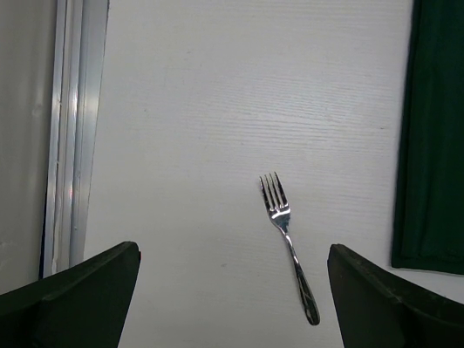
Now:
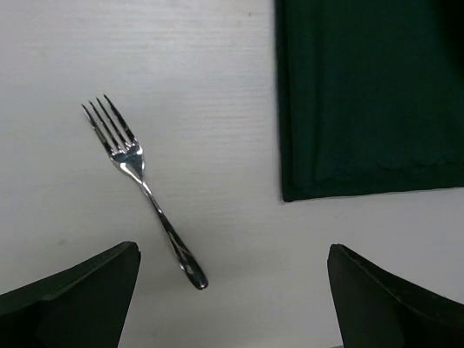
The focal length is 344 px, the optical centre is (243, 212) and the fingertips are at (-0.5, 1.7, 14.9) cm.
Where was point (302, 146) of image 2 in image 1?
[412, 225]
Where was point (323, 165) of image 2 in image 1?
[429, 243]
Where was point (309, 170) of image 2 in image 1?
[416, 245]
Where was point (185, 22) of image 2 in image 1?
[334, 130]
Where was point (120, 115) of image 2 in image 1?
[281, 186]
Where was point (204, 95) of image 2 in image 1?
[340, 179]
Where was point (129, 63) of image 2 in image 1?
[292, 153]
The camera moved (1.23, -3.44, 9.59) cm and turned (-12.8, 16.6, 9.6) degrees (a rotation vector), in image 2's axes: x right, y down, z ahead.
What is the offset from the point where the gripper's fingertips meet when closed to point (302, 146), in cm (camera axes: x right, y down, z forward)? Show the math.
Match in image 1: (412, 225)
Lens distortion: small, but the shift is too small to rely on once the turn is undone
Estimated depth ≈ 26.9 cm
Right of the camera = (x - centre x) · depth / focal length = (302 - 243) · 26.9 / 344 = 4.6 cm
Down from the camera = (y - centre y) · depth / focal length = (146 - 212) · 26.9 / 344 = -5.2 cm
Offset = (right, down, depth) - fingertips = (4.6, -5.2, 26.9) - (-0.5, 1.7, 14.9) = (5.1, -6.9, 12.0) cm
Would closing now pinch that exact spot? no
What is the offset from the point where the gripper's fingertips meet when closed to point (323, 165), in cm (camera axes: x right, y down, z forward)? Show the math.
Match in image 1: (429, 243)
Lens distortion: small
With the camera's turn undone = (429, 243) rotated by (12.8, -16.6, -9.6) degrees = (313, 146)
Disparity in y = 146 - 165 = -19 px
Pixels from centre = 146 - 212 = -66 px
Depth = (focal length · move down - pixels from centre · move ahead) / disparity = (344 · (-3.44) - (-66) · 9.59) / (-19) = (-1183.36 - (-632.94)) / (-19) = -550.42 / (-19) = 29.0 cm
Right of the camera = (x - centre x) · depth / focal length = (323 - 243) · 29.0 / 344 = 6.7 cm
Down from the camera = (y - centre y) · depth / focal length = (165 - 212) · 29.0 / 344 = -4.0 cm
Offset = (right, down, depth) - fingertips = (6.7, -4.0, 29.0) - (-0.5, 1.7, 14.9) = (7.2, -5.7, 14.1) cm
Would closing now pinch that exact spot? no
